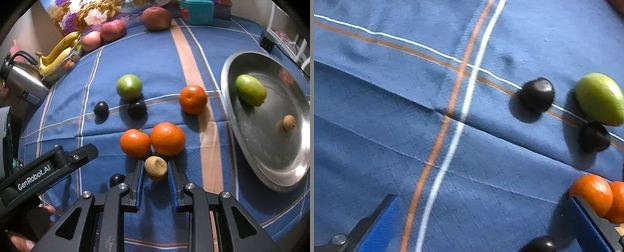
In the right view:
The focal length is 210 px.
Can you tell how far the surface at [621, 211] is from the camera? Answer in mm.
125
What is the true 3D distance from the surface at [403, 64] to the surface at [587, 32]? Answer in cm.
19
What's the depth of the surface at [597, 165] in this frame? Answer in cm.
16
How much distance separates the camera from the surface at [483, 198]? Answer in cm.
13
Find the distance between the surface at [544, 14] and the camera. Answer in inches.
7
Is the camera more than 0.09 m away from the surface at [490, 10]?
yes
